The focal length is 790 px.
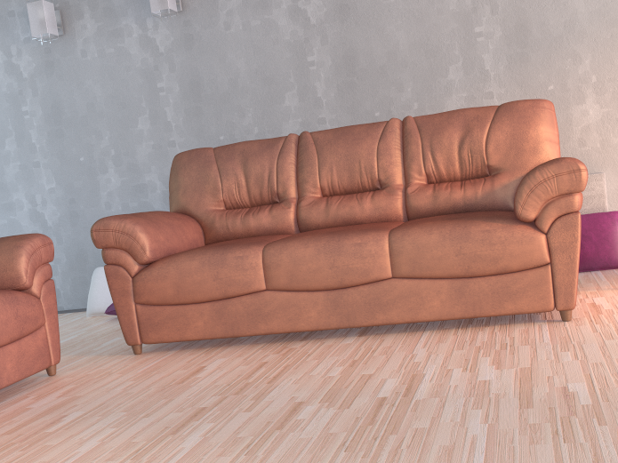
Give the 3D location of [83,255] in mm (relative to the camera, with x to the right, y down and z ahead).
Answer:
(-1606, 172, 5620)

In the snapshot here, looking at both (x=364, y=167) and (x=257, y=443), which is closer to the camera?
(x=257, y=443)

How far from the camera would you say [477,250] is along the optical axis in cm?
317

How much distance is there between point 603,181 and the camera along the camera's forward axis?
14.9 ft

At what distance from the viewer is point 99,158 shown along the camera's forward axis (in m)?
5.52

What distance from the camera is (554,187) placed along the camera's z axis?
3094 mm

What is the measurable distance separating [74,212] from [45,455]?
3.56 meters

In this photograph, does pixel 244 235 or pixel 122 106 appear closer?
pixel 244 235

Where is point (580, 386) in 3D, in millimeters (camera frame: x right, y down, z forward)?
(783, 446, 2248)

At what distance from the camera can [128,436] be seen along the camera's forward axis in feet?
7.66

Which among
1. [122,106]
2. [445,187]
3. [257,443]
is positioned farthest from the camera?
[122,106]

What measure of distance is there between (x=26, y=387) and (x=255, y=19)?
9.50ft

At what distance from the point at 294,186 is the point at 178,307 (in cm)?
95

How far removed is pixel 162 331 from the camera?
3587 millimetres

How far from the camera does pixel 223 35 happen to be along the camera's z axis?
521 cm

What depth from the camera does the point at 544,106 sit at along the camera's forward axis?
3.88 m

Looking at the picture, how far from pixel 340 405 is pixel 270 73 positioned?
320cm

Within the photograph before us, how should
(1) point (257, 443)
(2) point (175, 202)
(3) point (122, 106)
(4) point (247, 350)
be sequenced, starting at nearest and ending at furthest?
(1) point (257, 443), (4) point (247, 350), (2) point (175, 202), (3) point (122, 106)

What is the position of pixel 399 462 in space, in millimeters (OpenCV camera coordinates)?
(213, 543, 1827)

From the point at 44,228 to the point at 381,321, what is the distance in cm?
325

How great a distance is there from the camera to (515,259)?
3.14m

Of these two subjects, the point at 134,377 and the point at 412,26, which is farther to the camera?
the point at 412,26

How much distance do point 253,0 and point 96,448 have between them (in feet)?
11.7
